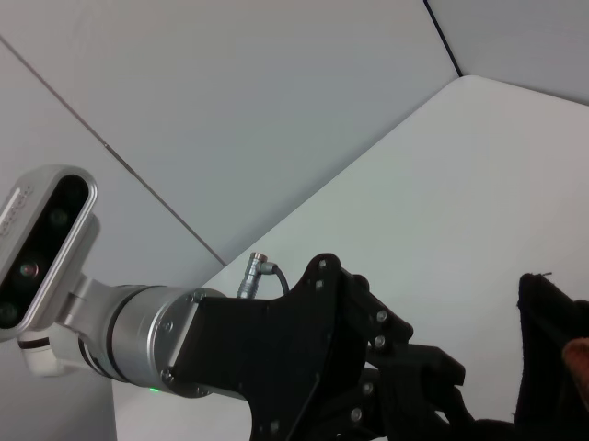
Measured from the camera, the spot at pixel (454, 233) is 55 cm away.
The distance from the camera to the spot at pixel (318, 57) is 69 cm.
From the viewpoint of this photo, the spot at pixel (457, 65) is 77 cm away.
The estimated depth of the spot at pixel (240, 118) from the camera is 69 cm.
